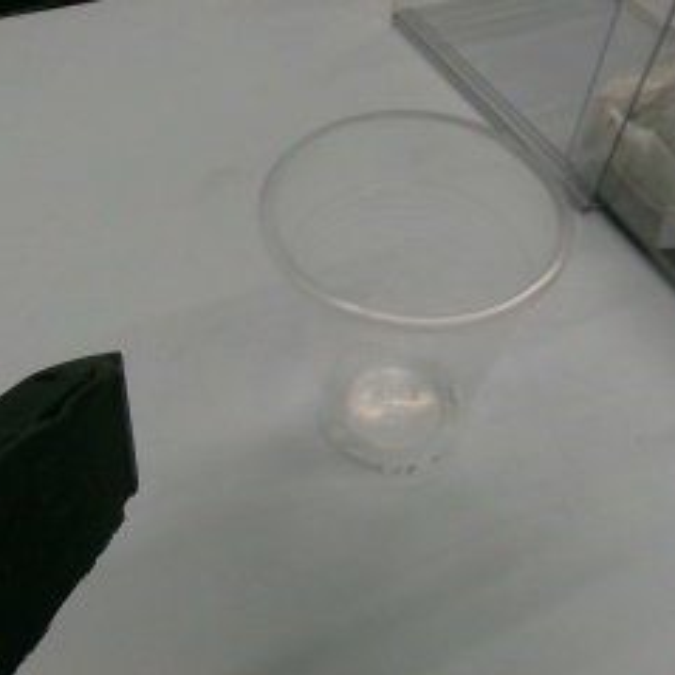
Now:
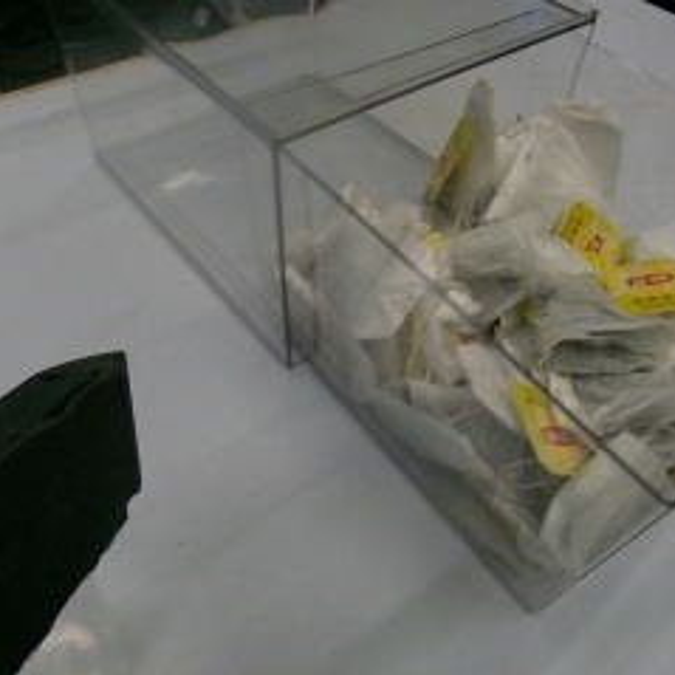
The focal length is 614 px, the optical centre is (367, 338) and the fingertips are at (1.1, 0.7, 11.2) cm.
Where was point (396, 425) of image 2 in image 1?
out of view
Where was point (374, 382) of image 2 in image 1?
out of view
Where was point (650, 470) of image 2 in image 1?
out of view
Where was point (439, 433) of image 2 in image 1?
out of view
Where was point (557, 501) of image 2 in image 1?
out of view
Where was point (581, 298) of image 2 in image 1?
out of view
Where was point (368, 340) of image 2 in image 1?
out of view
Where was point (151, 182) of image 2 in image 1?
[446, 43]
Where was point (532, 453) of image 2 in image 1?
out of view
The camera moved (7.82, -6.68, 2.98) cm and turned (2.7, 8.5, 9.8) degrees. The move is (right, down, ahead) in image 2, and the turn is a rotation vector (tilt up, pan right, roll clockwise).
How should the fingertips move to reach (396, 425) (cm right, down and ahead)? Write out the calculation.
Match in image 1: out of view, so can't triangulate
Depth: about 21.6 cm
Right of the camera = (x - centre x) * depth / focal length = (396 - 367) * 21.6 / 614 = 1.0 cm
Down from the camera = (y - centre y) * depth / focal length = (425 - 338) * 21.6 / 614 = 3.1 cm
Offset = (right, down, depth) - fingertips = (1.0, 3.1, 21.6) - (1.1, 0.7, 11.2) = (-0.1, 2.4, 10.4) cm
Between the fingers? no
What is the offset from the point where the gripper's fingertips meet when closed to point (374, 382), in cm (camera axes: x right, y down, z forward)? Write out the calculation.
Match in image 1: out of view, so can't triangulate
Depth: about 21.6 cm
Right of the camera = (x - centre x) * depth / focal length = (374 - 367) * 21.6 / 614 = 0.2 cm
Down from the camera = (y - centre y) * depth / focal length = (382 - 338) * 21.6 / 614 = 1.5 cm
Offset = (right, down, depth) - fingertips = (0.2, 1.5, 21.6) - (1.1, 0.7, 11.2) = (-0.9, 0.8, 10.4) cm
Between the fingers? no
